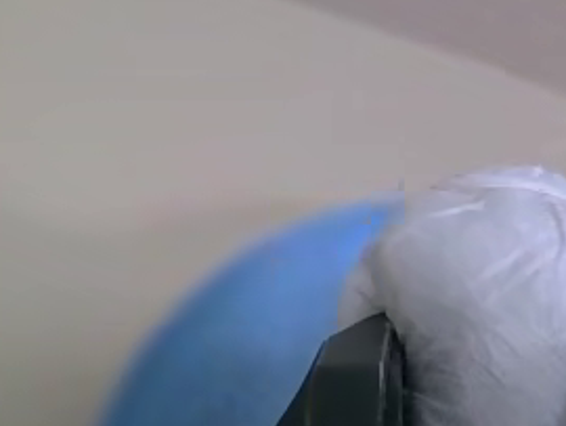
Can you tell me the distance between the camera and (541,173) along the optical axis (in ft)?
0.32

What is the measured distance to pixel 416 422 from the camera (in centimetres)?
7.9

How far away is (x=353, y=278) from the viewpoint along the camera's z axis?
0.10m

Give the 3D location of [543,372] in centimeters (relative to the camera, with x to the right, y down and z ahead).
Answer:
(2.5, 1.5, 7.5)

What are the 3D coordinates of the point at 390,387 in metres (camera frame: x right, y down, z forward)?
(0.010, 0.016, 0.073)

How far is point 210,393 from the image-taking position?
15.6 centimetres

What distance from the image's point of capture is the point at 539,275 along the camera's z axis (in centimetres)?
8.1

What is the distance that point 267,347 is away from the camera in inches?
6.60

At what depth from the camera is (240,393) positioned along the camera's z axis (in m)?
0.16

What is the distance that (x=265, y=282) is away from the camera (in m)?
0.18

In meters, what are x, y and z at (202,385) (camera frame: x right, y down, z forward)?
(-0.015, 0.033, 0.158)

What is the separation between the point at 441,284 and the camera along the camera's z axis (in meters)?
0.08
